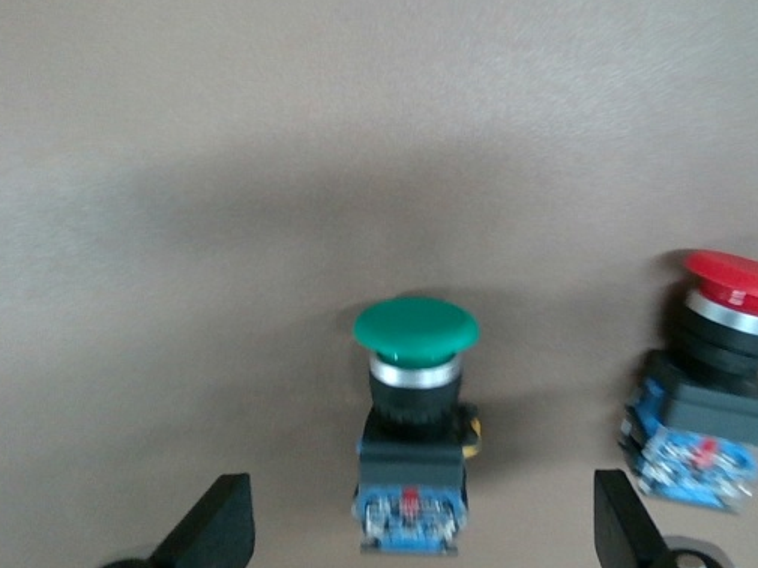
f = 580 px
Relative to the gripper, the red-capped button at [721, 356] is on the right.
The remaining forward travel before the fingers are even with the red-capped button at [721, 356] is 1.2cm.
